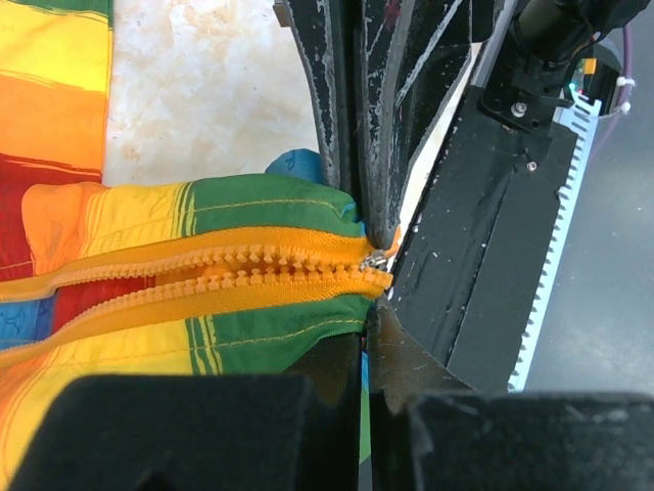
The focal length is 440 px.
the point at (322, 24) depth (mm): 102
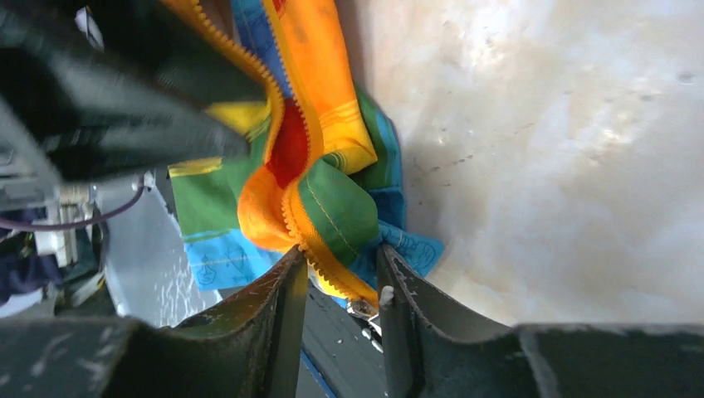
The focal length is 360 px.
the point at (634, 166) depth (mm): 104
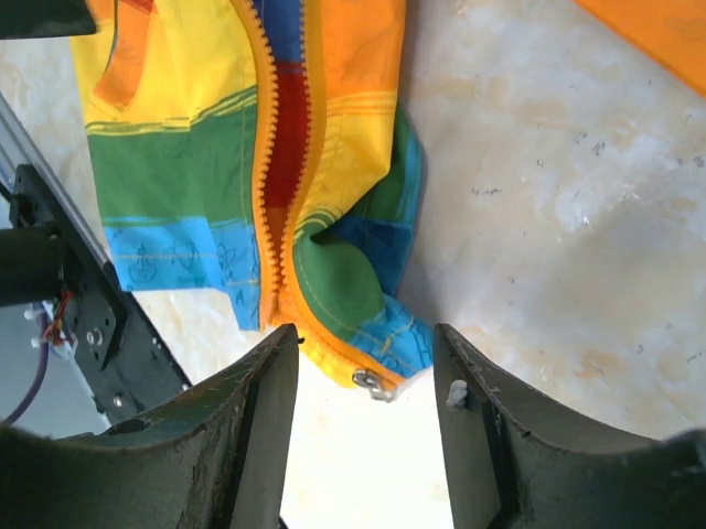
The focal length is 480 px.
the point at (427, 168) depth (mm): 195
